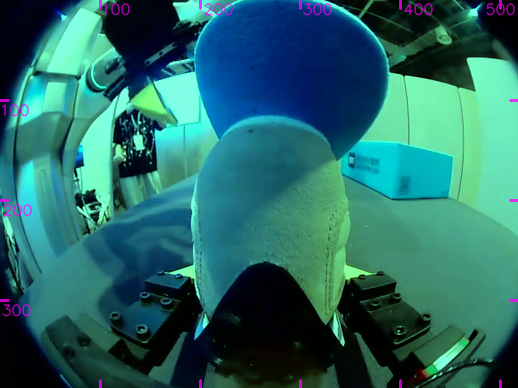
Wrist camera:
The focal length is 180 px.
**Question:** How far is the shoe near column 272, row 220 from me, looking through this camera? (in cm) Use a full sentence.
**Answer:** The distance from the camera to the shoe near column 272, row 220 is 6.0 cm.

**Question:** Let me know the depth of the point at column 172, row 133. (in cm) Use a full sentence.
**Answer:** In camera coordinates, the point at column 172, row 133 has a depth of 181.6 cm.

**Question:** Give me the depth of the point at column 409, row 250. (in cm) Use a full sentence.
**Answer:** Looking through the camera, the point at column 409, row 250 is about 15.2 cm away.

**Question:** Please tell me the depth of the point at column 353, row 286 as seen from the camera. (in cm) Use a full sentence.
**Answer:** Seen from the camera, the point at column 353, row 286 lies at a depth of 6.8 cm.

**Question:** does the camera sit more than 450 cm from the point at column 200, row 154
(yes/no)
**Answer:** no

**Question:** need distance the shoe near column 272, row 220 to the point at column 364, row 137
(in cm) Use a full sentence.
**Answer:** The 3D distance between the shoe near column 272, row 220 and the point at column 364, row 137 comes to 206.2 cm.

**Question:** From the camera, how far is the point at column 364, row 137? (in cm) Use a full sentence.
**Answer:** The point at column 364, row 137 has a depth from the camera of 163.3 cm.

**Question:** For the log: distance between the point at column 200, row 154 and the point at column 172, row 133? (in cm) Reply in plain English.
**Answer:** Straight-line distance, the point at column 200, row 154 to the point at column 172, row 133: 45.0 cm.

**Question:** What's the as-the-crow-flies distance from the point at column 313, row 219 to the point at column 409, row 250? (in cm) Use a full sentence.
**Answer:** The real-world distance between the point at column 313, row 219 and the point at column 409, row 250 is approximately 20.0 cm.

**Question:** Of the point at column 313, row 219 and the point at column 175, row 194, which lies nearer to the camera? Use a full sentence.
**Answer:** Between the point at column 313, row 219 and the point at column 175, row 194, the one more in the foreground is the point at column 313, row 219.

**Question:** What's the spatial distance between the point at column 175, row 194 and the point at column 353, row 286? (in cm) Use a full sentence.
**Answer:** Between the point at column 175, row 194 and the point at column 353, row 286, the distance is 47.6 cm.

